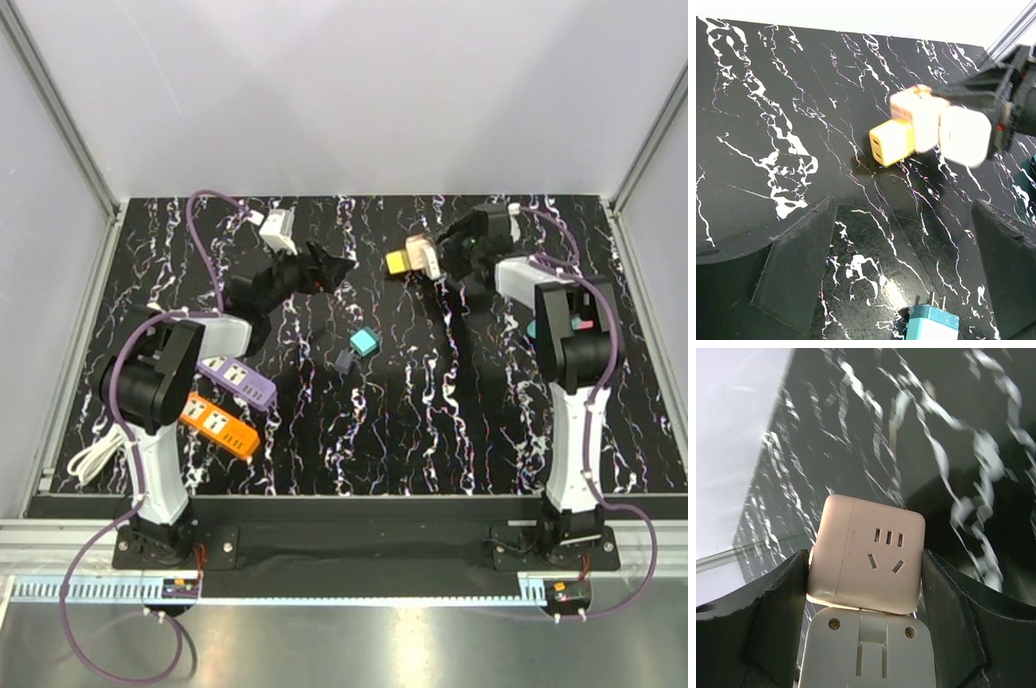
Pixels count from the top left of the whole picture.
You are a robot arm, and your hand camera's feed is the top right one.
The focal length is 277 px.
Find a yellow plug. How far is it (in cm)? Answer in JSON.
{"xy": [891, 142], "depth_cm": 30.0}
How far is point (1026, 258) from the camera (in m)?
0.083
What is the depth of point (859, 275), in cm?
25.3
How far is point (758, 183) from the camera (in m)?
0.246
